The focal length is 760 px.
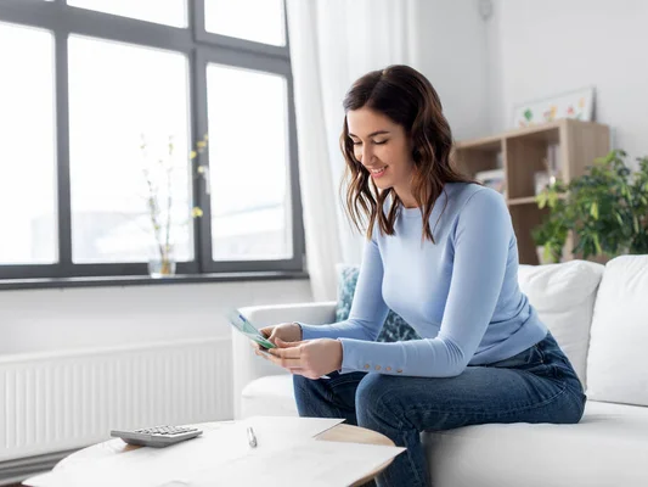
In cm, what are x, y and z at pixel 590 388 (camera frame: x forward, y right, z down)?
(188, 66, 36)

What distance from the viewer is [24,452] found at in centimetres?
243

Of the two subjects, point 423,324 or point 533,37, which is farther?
point 533,37

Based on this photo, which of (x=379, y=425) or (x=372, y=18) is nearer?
(x=379, y=425)

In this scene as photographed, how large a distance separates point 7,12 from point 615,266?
7.34ft

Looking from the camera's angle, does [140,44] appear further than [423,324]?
Yes

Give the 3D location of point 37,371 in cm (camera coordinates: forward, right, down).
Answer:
(247, -93, 42)

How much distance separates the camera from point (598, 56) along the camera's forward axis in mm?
3310

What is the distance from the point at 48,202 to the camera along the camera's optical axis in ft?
9.41

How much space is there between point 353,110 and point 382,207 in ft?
0.72

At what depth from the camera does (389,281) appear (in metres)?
1.52

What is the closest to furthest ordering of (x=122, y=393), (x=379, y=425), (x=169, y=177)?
(x=379, y=425), (x=122, y=393), (x=169, y=177)

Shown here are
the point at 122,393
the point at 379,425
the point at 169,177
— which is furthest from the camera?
the point at 169,177

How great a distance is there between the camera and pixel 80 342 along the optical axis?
2.70 metres

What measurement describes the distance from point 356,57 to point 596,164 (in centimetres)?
113

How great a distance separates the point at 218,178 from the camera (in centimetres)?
330

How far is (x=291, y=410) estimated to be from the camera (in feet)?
6.62

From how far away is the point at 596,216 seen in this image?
8.59 feet

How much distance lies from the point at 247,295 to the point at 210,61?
1016 millimetres

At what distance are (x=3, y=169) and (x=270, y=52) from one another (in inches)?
50.7

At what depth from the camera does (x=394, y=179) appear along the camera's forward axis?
56.6 inches

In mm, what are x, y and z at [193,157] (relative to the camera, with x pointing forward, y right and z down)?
(3176, -546, -360)

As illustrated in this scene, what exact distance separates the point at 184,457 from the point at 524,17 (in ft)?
10.3
